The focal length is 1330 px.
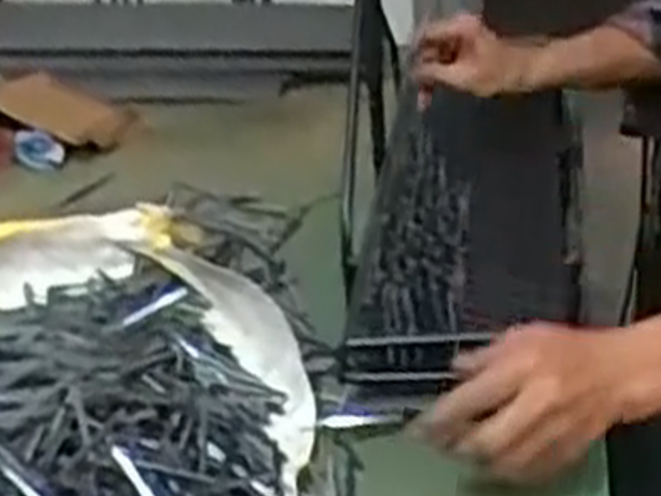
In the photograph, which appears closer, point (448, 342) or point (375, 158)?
point (448, 342)

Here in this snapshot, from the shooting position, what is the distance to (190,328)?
0.982m

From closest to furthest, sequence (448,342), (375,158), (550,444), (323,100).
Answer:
1. (550,444)
2. (448,342)
3. (375,158)
4. (323,100)

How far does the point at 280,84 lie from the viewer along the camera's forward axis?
4.956 ft

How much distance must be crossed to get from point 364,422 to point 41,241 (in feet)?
1.202

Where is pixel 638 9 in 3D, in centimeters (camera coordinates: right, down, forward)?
(28.2, -21.9, 119.9)

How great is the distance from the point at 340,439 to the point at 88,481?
0.186 metres

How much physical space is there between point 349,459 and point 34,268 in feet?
1.234

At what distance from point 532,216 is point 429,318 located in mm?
405

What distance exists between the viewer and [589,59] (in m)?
1.242

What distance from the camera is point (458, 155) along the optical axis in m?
1.185

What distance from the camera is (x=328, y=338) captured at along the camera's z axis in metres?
0.985

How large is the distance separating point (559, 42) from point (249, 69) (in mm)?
445

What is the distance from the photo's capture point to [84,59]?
5.320ft

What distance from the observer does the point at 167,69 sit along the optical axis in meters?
1.577

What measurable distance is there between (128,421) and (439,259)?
0.234 meters

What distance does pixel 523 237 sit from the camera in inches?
50.48

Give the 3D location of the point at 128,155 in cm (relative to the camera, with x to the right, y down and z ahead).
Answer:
(-21.4, -9.9, 141.3)

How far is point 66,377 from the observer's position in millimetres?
838

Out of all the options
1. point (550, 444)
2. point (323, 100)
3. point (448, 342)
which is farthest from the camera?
point (323, 100)

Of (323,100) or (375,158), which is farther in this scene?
(323,100)

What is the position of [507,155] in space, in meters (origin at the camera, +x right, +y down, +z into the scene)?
(0.154, -0.081, 1.151)
